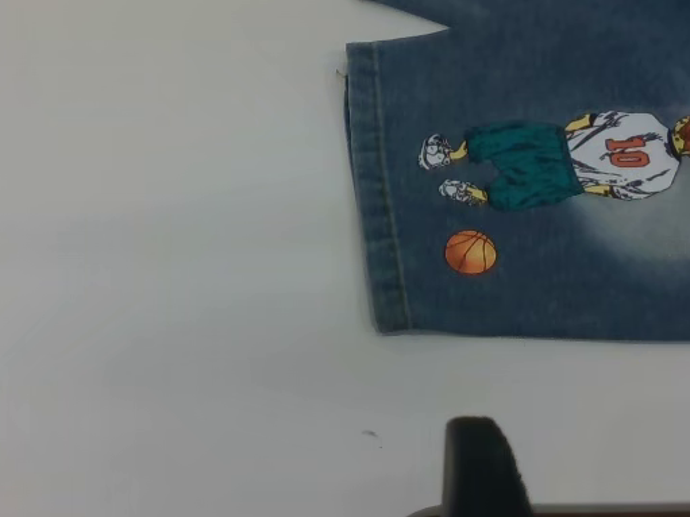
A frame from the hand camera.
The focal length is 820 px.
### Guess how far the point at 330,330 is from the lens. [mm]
approx. 437 millimeters

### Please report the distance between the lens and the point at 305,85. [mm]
approx. 525 millimeters

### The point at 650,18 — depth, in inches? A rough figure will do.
approx. 20 inches

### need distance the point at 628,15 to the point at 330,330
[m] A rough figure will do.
approx. 0.27 meters

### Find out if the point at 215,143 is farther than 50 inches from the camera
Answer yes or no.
no

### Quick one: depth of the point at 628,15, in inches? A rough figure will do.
approx. 20 inches

